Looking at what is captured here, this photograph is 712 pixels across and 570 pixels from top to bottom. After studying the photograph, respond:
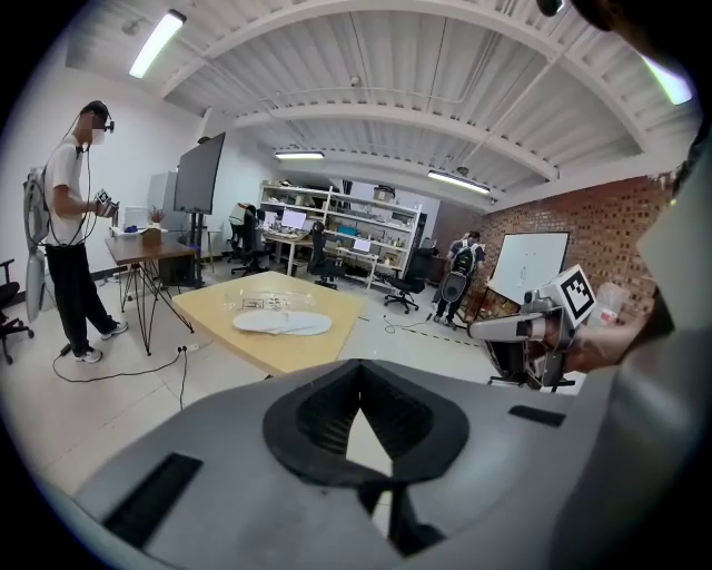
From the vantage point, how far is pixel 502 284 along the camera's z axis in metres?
1.96

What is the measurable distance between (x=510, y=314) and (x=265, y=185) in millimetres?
5411

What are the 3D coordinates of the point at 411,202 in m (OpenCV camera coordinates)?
(1.824, -2.627, 5.319)

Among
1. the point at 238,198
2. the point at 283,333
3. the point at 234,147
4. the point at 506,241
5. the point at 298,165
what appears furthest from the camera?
the point at 298,165

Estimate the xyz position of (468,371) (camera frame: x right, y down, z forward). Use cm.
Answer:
(125.6, 104.6, 155.6)

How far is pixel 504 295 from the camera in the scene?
1864 mm

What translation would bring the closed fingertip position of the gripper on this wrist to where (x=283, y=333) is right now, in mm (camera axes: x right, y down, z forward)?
(-224, 105, 342)

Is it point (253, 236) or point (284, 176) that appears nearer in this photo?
point (253, 236)

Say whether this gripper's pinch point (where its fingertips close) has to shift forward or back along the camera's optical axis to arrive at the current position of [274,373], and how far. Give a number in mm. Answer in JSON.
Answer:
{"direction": "forward", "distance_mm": 233}

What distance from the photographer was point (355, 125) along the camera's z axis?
2.26 m

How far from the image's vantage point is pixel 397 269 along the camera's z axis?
10.361 feet

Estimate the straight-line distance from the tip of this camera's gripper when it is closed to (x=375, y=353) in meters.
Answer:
1.71

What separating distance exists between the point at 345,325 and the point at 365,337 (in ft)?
4.60

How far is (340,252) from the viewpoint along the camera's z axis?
3.47 m

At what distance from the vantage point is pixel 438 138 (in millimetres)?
2062

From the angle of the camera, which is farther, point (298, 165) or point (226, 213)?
point (298, 165)

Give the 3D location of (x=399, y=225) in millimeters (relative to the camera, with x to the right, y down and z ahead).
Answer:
(865, -1095, 3304)

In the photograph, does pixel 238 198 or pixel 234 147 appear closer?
pixel 234 147

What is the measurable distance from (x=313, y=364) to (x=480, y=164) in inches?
147.29

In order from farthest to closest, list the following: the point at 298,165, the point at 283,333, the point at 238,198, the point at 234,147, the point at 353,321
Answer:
the point at 298,165, the point at 238,198, the point at 234,147, the point at 353,321, the point at 283,333

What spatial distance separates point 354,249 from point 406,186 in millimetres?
1969

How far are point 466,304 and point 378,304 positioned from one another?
2.08 m

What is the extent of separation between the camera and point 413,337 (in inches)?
81.99

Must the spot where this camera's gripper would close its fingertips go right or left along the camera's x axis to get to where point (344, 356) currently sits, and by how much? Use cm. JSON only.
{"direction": "left", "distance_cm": 13.5}

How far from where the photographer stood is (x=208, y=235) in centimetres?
231.3

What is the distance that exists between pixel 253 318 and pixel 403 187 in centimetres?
416.5

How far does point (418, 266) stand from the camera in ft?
9.64
